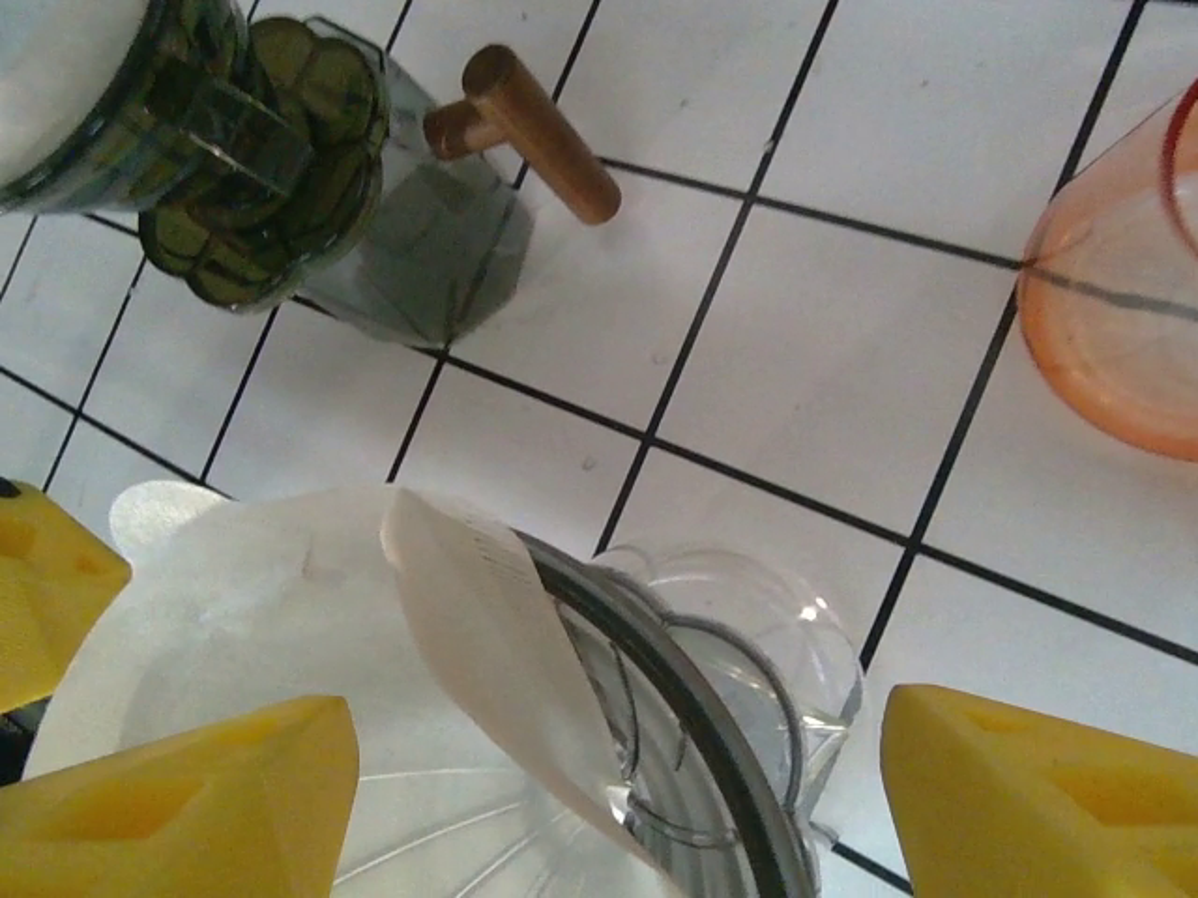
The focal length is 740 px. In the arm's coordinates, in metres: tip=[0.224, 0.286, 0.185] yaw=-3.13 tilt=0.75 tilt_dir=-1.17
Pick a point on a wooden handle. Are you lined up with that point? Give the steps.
Wooden handle: pixel (510, 107)
Going straight down, the gripper lands at: (782, 658)
Error right in the picture ≈ -0.057 m
Error up in the picture ≈ 0.164 m
Picture right, in the arm's axes = (cos(yaw), sin(yaw)) = (cos(-3.13), sin(-3.13)) = (-1.000, -0.012)
Picture up, in the arm's axes = (-sin(yaw), cos(yaw)) = (0.012, -1.000)
Move = error right × picture right + error up × picture up = -0.057 × (-1.000, -0.012) + 0.164 × (0.012, -1.000) = (0.059, -0.163) m
Goal = tip + move = (0.224, 0.286) + (0.059, -0.163) = (0.283, 0.123) m
Distance to move = √(0.059² + (-0.163)²) = 0.173 m
Lined up (within 0.02 m)? 0.173 ≥ 0.02, so no
